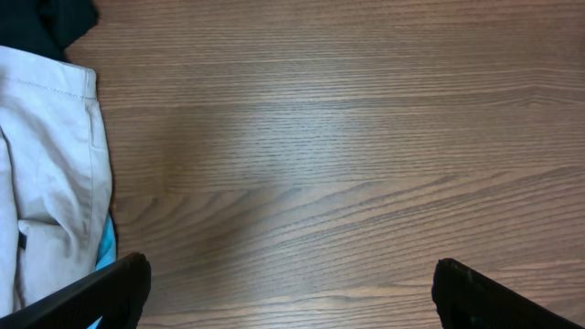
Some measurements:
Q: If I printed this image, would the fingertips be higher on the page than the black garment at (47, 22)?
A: No.
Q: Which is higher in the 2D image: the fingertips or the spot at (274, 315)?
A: The fingertips.
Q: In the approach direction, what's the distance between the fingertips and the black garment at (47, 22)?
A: 21.9 centimeters.
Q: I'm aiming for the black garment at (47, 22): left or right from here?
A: Left.
